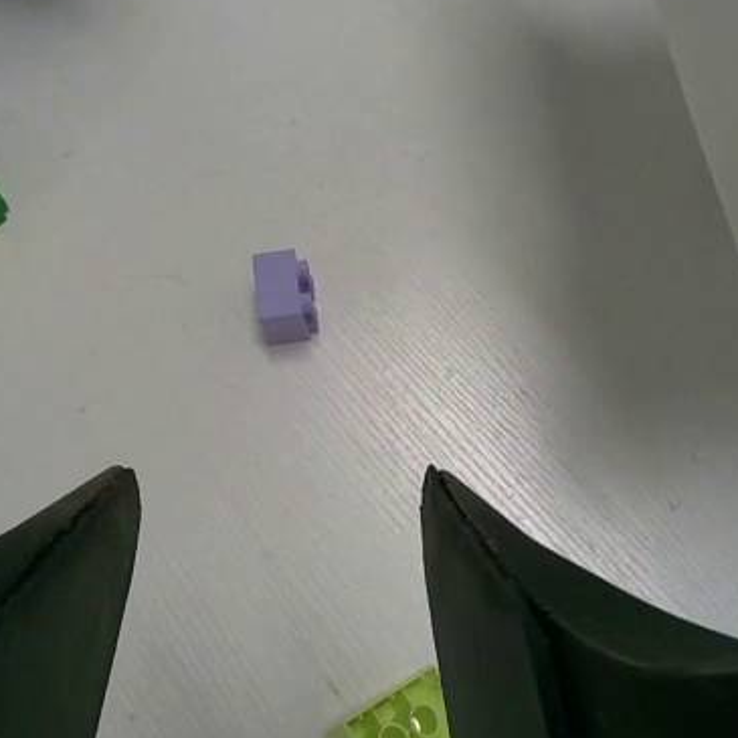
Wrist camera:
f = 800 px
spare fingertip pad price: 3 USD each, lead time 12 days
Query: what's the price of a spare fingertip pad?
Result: 3 USD each
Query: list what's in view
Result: purple brick, lime green brick, bit of something green, dark gripper fingers, pale surface
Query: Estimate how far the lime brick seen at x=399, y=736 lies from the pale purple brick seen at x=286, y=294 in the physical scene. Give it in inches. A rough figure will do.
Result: About 7 inches apart.
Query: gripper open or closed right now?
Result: open
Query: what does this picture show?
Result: A wrist camera view of two dark gripper fingers over a pale surface, with a small purple toy brick ahead and part of a lime green one at the bottom edge.
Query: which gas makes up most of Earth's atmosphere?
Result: nitrogen
